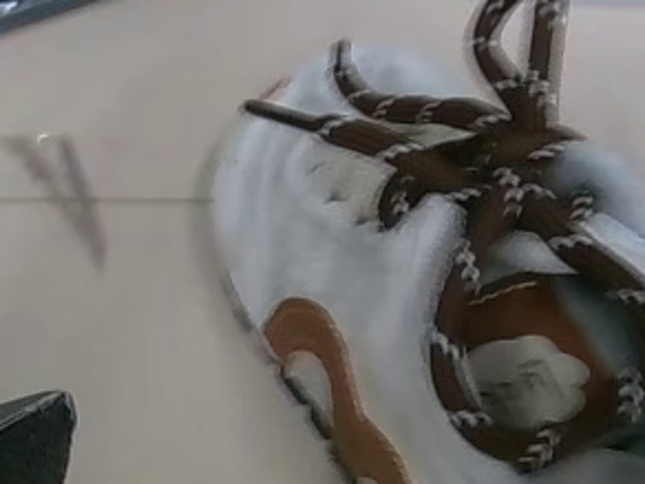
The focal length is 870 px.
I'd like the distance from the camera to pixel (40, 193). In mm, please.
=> The distance from the camera to pixel (40, 193) is 231 millimeters.
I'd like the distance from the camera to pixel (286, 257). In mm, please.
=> The distance from the camera to pixel (286, 257) is 171 millimeters.
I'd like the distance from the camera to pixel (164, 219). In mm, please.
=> The distance from the camera to pixel (164, 219) is 223 millimeters.
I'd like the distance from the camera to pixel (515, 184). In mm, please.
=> The distance from the camera to pixel (515, 184) is 121 millimeters.
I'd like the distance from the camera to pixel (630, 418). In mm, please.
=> The distance from the camera to pixel (630, 418) is 105 millimeters.
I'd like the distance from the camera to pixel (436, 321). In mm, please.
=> The distance from the camera to pixel (436, 321) is 115 millimeters.
